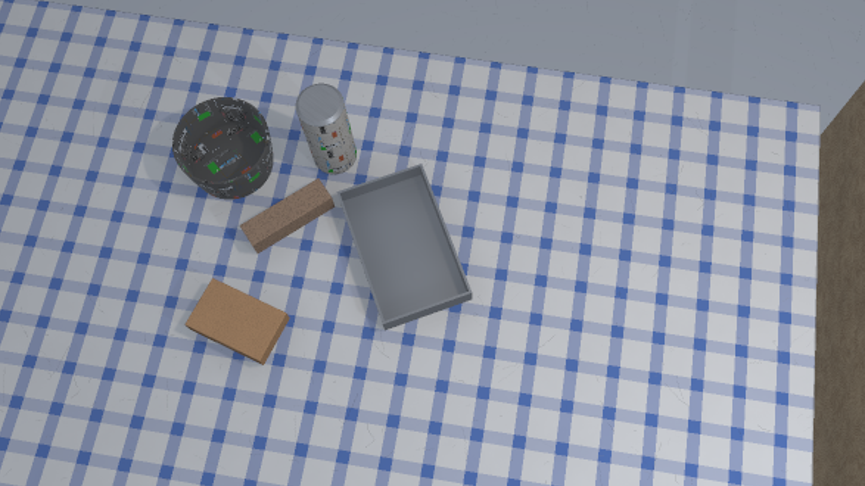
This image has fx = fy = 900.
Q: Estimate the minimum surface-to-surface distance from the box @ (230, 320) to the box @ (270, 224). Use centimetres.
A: 5.2 centimeters
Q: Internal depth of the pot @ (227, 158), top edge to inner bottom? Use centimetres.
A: 5.3 centimeters
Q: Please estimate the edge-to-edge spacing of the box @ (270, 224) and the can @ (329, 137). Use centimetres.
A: 1.8 centimeters
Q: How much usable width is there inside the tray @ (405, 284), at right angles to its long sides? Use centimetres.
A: 10.0 centimeters
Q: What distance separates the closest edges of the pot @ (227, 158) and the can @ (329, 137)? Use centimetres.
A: 4.3 centimeters
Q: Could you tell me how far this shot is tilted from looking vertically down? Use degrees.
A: 20 degrees
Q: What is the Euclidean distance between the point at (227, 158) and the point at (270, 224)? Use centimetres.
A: 11.6 centimeters
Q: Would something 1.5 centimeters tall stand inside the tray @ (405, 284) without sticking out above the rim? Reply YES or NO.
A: YES
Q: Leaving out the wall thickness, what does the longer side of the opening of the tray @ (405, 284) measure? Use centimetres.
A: 16.5 centimeters
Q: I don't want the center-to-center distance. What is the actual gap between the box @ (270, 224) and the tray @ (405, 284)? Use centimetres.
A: 0.7 centimeters
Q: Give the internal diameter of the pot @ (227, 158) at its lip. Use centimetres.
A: 10.7 centimeters
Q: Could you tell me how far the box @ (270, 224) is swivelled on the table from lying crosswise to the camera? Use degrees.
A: 34 degrees
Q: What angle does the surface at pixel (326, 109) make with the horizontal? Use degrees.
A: 1 degree
